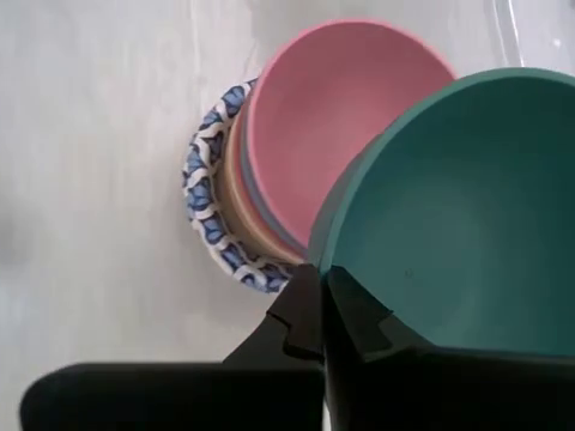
Does the surface at (531, 327) appear closer to the camera than the surface at (320, 319) in this picture? -> No.
How far does the camera sit from the surface at (103, 401), in cm? Roughly is fine. -> 3
Find the distance between the surface at (558, 53) and the camera. I need it in cm. Roughly is fine. -> 52
So how far is the surface at (531, 327) from the surface at (103, 401), in cm? Roughly is fine. -> 17
